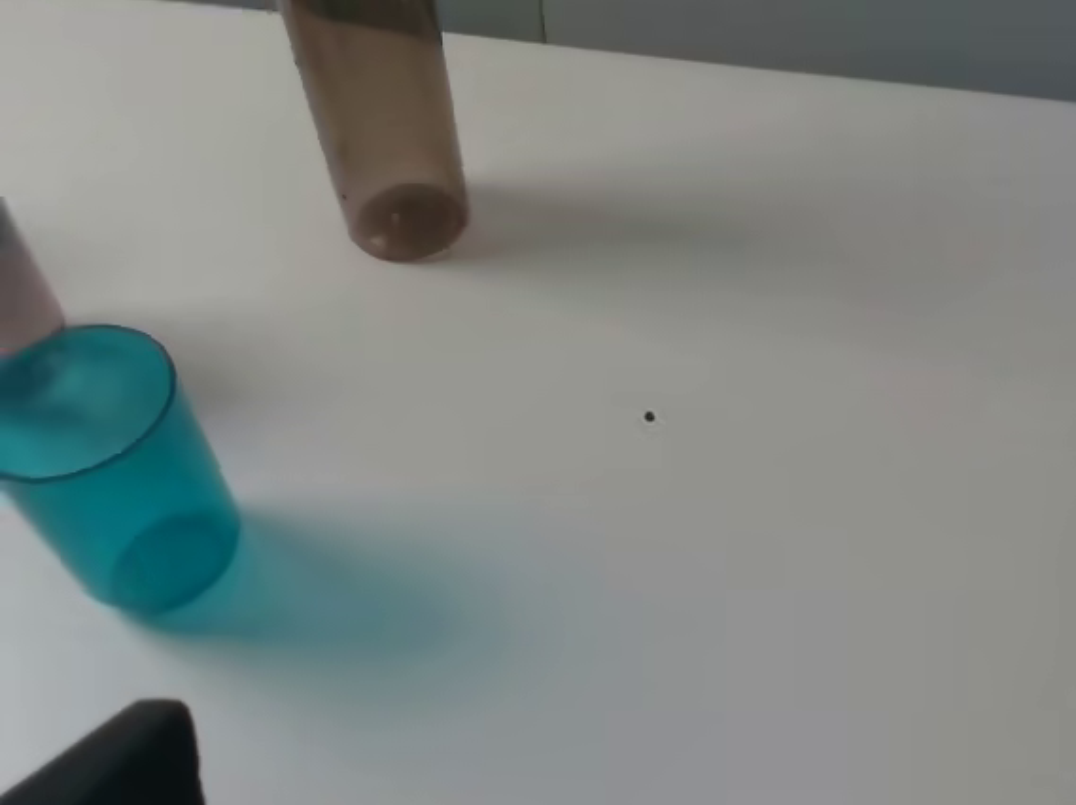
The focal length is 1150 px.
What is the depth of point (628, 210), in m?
0.579
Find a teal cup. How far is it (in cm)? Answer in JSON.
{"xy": [106, 469], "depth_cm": 37.0}
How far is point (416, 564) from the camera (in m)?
0.445
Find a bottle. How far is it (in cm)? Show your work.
Pixel: (382, 125)
Edges: (316, 128), (451, 105)
Size in the image = √((451 - 316)² + (128 - 105)²) = 137 px
Actual size ≈ 6.0 cm
Depth = focal length × actual size / size in the image = 1150 × 6.0 / 137 = 50.4 cm
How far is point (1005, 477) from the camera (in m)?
0.468
